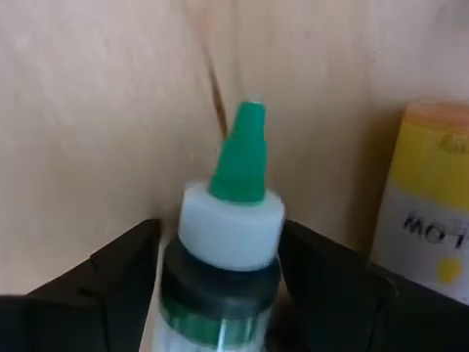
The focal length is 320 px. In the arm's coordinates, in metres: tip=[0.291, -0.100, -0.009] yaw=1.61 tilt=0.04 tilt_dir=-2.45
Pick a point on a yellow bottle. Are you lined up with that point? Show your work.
Yellow bottle: pixel (446, 199)
Going straight down, the gripper lands at: (217, 234)
Error right in the image ~ 0.053 m
Error up in the image ~ 0.023 m
Image right, in the arm's axes = (cos(yaw), sin(yaw)) = (cos(1.61), sin(1.61)) = (-0.039, 0.999)
Image up, in the arm's axes = (-sin(yaw), cos(yaw)) = (-0.999, -0.039)
Move = error right * image right + error up * image up = 0.053 * (-0.039, 0.999) + 0.023 * (-0.999, -0.039) = (-0.025, 0.052) m
Goal = tip + move = (0.291, -0.100) + (-0.025, 0.052) = (0.266, -0.048) m
Distance to move = sqrt((-0.025)**2 + 0.052**2) = 0.058 m
Lined up (within 0.02 m)? 0.058 >= 0.02, so no
